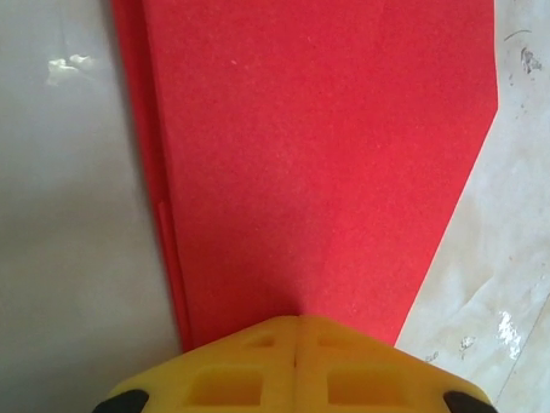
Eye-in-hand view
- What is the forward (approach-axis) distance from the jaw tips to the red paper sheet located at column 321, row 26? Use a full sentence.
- Along the gripper's pointing direction, the red paper sheet located at column 321, row 26 lies ahead of the fingertips by 0.7 inches.
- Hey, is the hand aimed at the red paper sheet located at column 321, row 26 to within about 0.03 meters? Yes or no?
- No.
